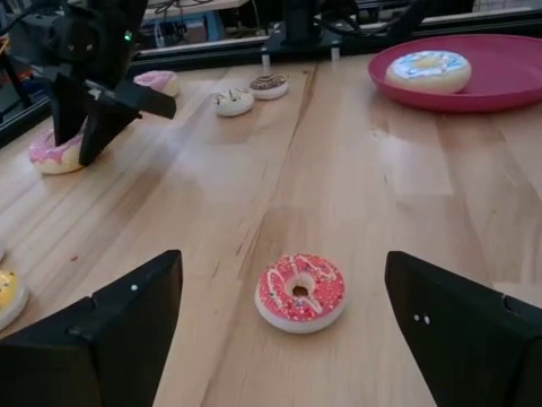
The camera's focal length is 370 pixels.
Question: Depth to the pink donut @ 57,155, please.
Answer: 35.9 centimeters

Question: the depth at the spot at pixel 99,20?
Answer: 31.6 centimeters

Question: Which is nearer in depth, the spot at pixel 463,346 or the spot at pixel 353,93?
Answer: the spot at pixel 463,346

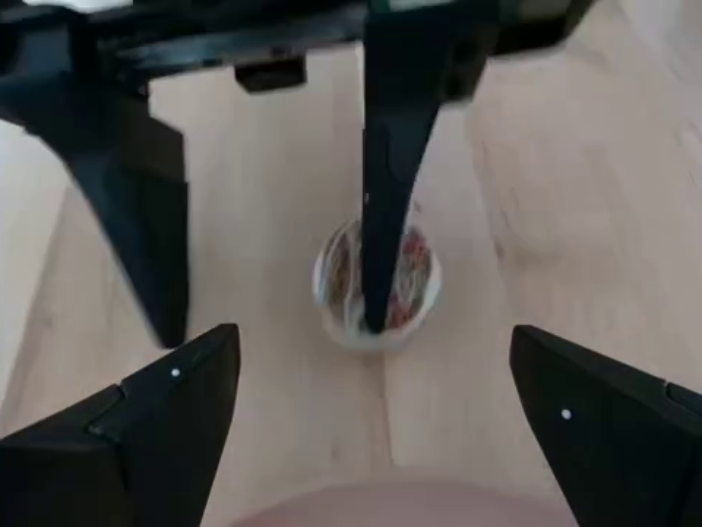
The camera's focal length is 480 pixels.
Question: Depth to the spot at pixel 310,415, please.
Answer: 15.4 centimeters

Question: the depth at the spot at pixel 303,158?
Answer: 21.0 centimeters

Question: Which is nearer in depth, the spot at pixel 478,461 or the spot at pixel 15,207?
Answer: the spot at pixel 478,461

